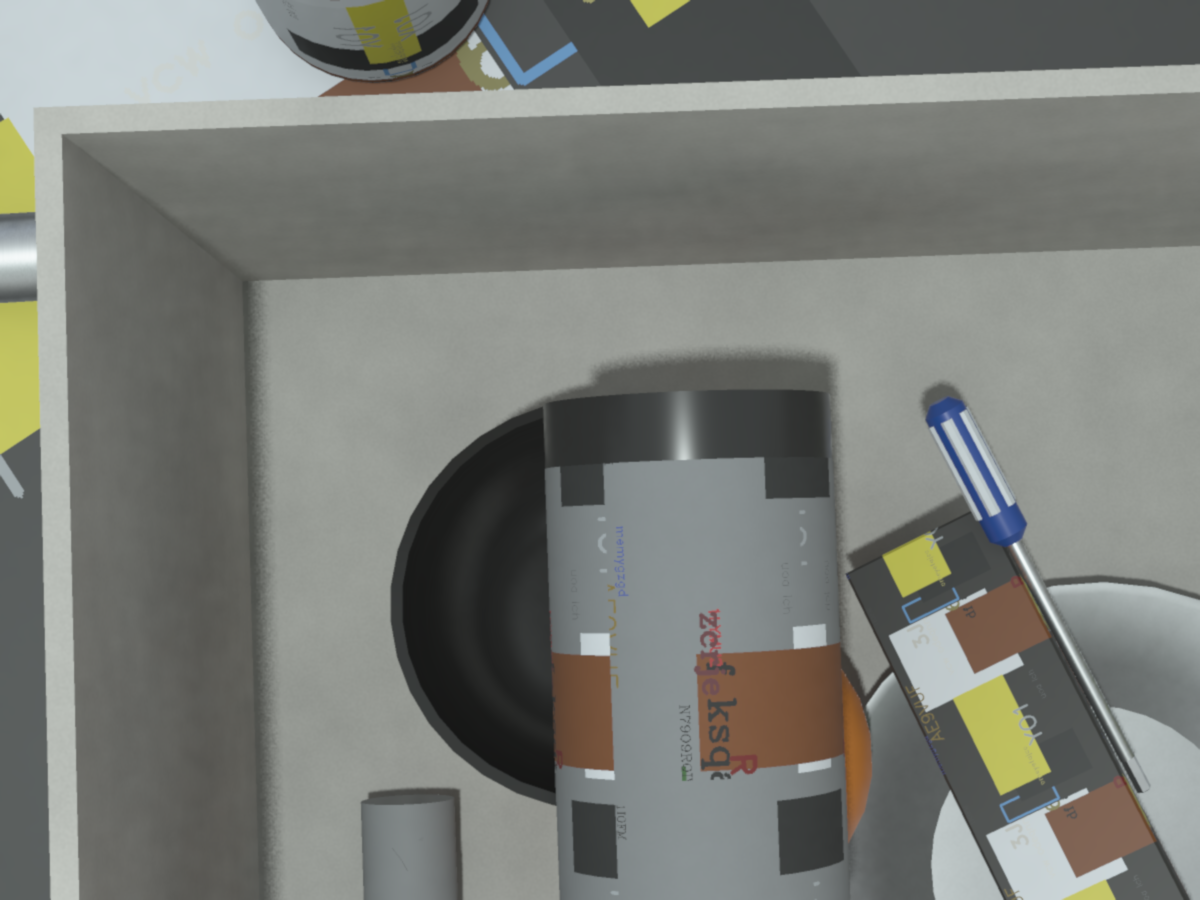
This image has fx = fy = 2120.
(1) Point (1125, 197) or point (1111, 323), which one's closer?
1) point (1125, 197)
2) point (1111, 323)
Solution: 1) point (1125, 197)
(2) Checking: how far is the screwdriver at (1008, 533) from my camera right now?
1) 57 cm
2) 11 cm
3) 19 cm
4) 32 cm
Solution: 1) 57 cm
(3) What's the distance to point (365, 742) from the camera position?
1) 112 cm
2) 64 cm
Solution: 2) 64 cm
(4) Camera distance of point (382, 577)?
1) 38 cm
2) 108 cm
3) 64 cm
4) 182 cm
Solution: 3) 64 cm
(5) For the log: distance between the screwdriver at (1008, 533) and point (1111, 323)?
1) 11 cm
2) 23 cm
3) 51 cm
Solution: 1) 11 cm
(6) Can you tell how far point (1138, 411) is from the camera?
1) 248 cm
2) 126 cm
3) 64 cm
4) 487 cm
Solution: 3) 64 cm
